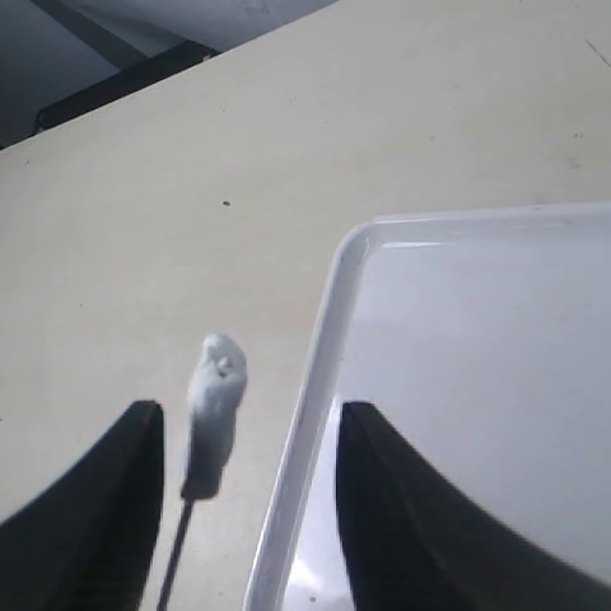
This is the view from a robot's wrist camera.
Left or right: where is the tray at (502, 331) relative to the jaws? Answer in JSON.
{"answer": "right"}
find the forward offset of the tray from the fingertips along the approach axis
In centimeters, please. Answer in JSON.
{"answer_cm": 19.0}
